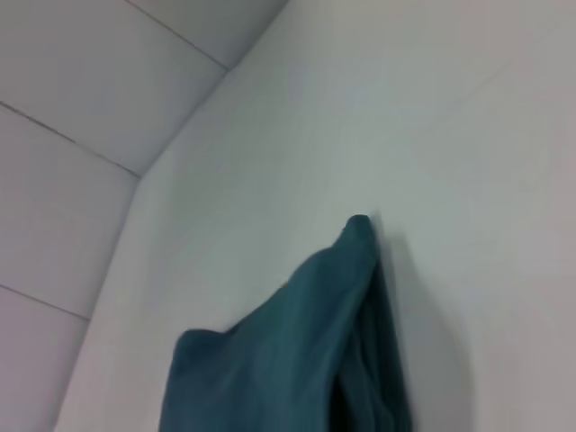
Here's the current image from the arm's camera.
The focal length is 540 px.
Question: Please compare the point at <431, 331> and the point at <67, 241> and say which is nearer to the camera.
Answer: The point at <431, 331>.

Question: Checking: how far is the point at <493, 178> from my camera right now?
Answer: 32.3 cm.

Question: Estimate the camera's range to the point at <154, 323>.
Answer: 71.2 cm.

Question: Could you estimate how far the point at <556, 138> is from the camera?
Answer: 30.0 cm.

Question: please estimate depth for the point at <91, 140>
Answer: 120.5 cm.

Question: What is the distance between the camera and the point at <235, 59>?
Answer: 105.1 cm.

